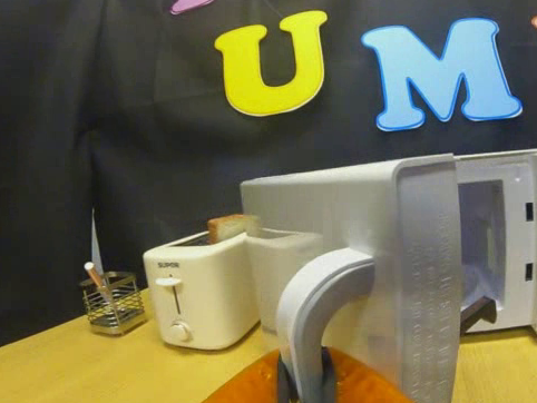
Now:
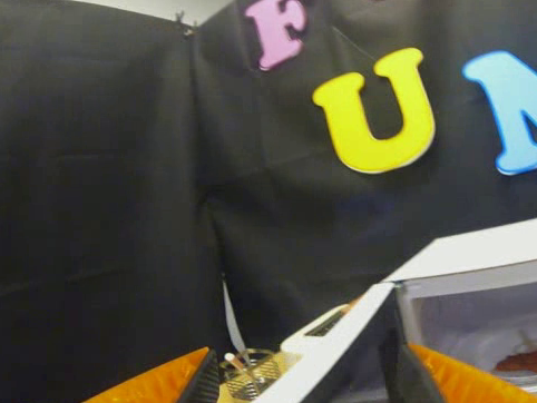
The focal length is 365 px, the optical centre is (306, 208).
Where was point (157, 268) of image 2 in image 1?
[30, 194]
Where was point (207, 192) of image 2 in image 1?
[91, 124]
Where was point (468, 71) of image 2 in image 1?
[366, 38]
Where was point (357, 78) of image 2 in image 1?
[260, 30]
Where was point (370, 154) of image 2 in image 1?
[257, 98]
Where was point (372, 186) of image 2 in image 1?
[254, 129]
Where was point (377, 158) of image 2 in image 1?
[263, 102]
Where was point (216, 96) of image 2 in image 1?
[122, 33]
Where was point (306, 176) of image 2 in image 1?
[192, 114]
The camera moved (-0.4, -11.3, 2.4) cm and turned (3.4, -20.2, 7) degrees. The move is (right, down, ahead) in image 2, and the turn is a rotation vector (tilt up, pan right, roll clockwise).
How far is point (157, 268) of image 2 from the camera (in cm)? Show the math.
In image 1: (30, 194)
Lens distortion: too large to triangulate
Depth: about 96.5 cm
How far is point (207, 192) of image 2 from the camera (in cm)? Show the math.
In image 1: (91, 124)
Lens distortion: too large to triangulate
Depth: about 114.0 cm
